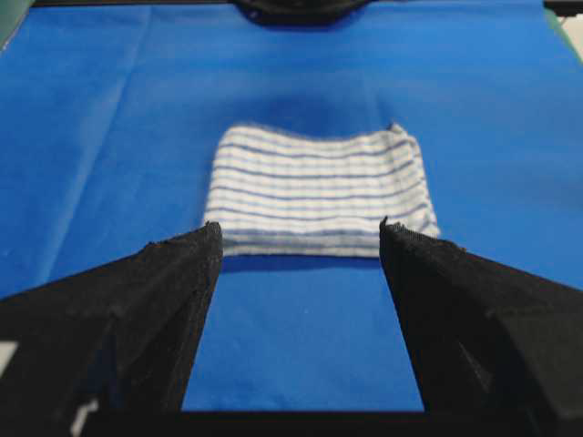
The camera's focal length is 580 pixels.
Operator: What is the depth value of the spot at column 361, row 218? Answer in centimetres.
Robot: About 45.0 centimeters
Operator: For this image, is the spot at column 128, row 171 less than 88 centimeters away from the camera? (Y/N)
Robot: Y
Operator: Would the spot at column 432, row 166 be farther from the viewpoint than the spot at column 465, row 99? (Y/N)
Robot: N
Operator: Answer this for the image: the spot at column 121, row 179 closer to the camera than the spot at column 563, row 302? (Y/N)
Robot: N
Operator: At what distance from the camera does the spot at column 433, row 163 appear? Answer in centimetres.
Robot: About 52.2 centimeters
